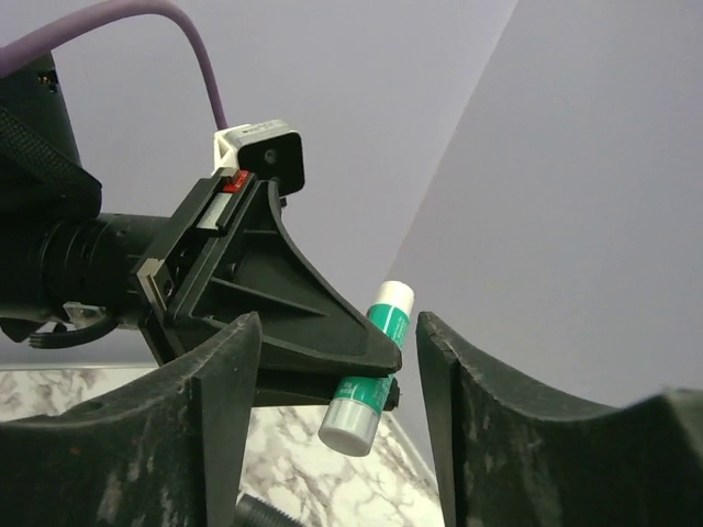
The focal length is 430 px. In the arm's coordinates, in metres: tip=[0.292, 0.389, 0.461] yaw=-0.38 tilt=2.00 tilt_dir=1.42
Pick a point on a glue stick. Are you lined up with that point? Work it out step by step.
Glue stick: at (353, 417)
Going straight down, the gripper lands at: (316, 365)
Offset right in the image ≈ 0.017 m
Offset up in the image ≈ -0.011 m
Image right, in the arm's axes = (cos(yaw), sin(yaw)) = (cos(-0.38), sin(-0.38)) = (0.929, -0.371)
Image up, in the arm's axes = (-sin(yaw), cos(yaw)) = (0.371, 0.929)
Move = offset right · image right + offset up · image up = 0.017 · (0.929, -0.371) + (-0.011) · (0.371, 0.929) = (0.012, -0.017) m
Target = tip + move = (0.292, 0.389) + (0.012, -0.017) = (0.304, 0.372) m
Distance to move = √(0.012² + (-0.017)²) = 0.021 m
Lined up (within 0.02 m)? 0.021 ≥ 0.02, so no
